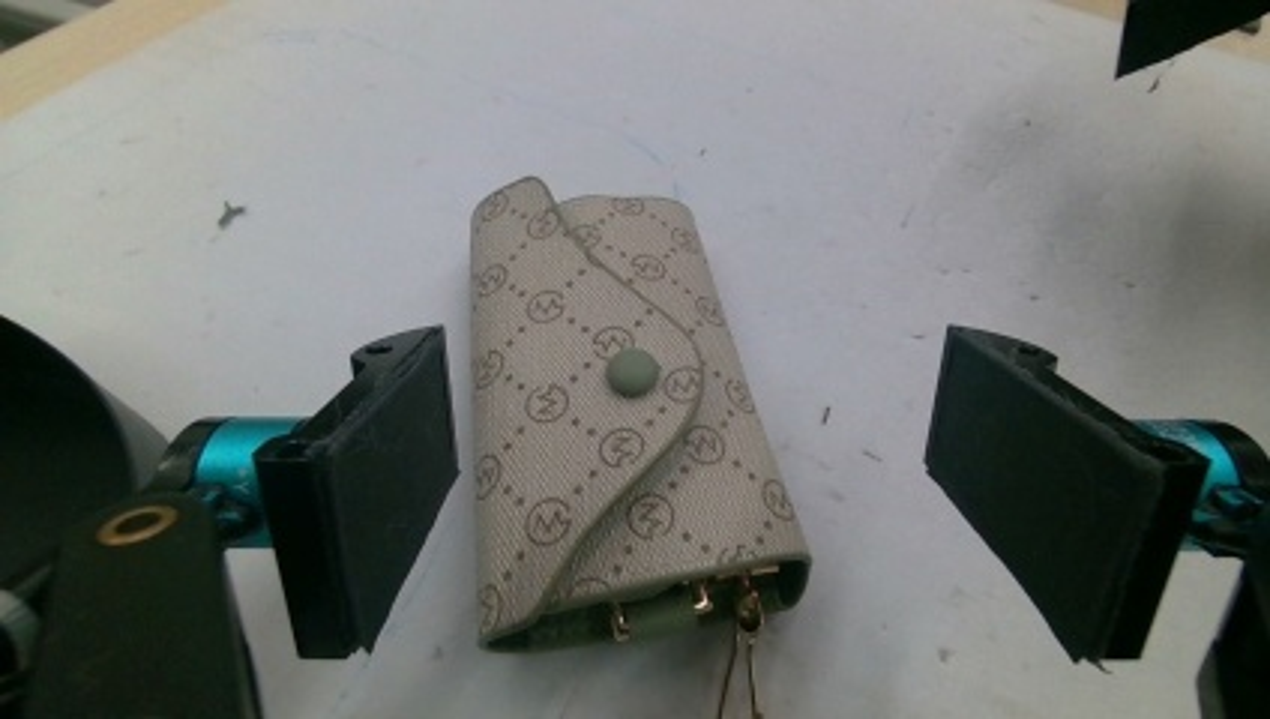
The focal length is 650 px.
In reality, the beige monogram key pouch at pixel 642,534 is 2.0 in wide.
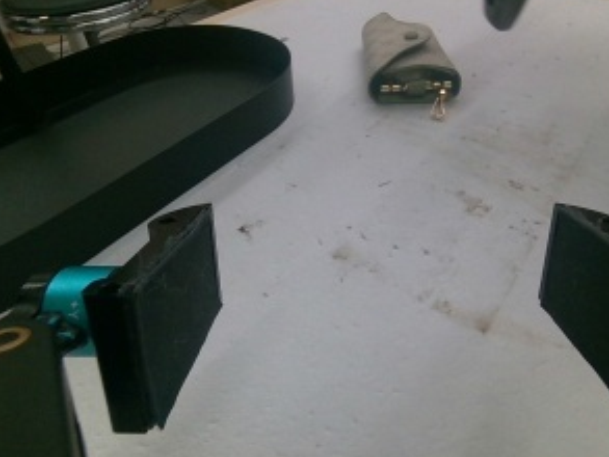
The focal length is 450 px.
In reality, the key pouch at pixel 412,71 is 2.2 in wide.
